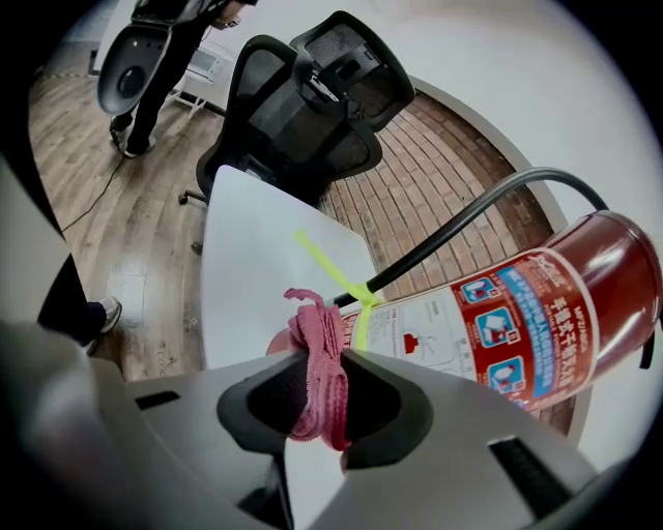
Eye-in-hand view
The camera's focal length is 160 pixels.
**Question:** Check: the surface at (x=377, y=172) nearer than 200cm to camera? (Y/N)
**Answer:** Y.

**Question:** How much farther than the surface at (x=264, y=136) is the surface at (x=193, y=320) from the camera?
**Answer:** Approx. 24.8cm.

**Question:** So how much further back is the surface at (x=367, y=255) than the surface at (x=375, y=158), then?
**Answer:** Approx. 24.0cm.

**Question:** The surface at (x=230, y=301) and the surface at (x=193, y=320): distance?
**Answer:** Approx. 74.6cm.

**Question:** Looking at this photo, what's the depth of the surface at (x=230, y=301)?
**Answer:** Approx. 18.7cm.

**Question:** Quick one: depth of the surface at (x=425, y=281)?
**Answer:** Approx. 52.5cm.

